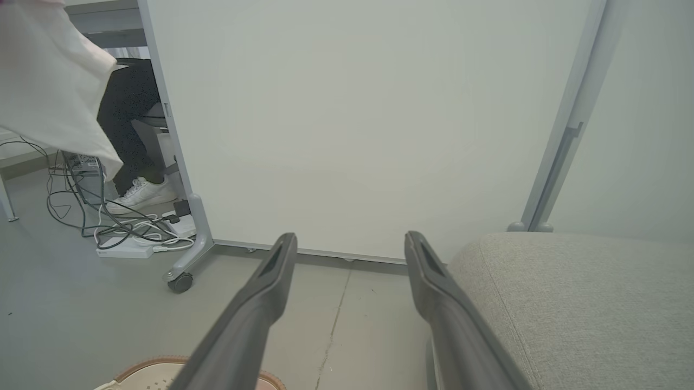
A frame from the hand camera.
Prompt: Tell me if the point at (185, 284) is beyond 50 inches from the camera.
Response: No.

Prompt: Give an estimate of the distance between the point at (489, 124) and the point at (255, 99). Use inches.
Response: 22.6 inches.

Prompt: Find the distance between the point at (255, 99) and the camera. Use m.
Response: 0.670 meters.

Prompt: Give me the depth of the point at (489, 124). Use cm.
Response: 62.3 centimeters.

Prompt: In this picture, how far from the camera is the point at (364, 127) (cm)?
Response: 66.5 centimeters.

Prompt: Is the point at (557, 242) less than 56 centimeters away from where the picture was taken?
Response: Yes.

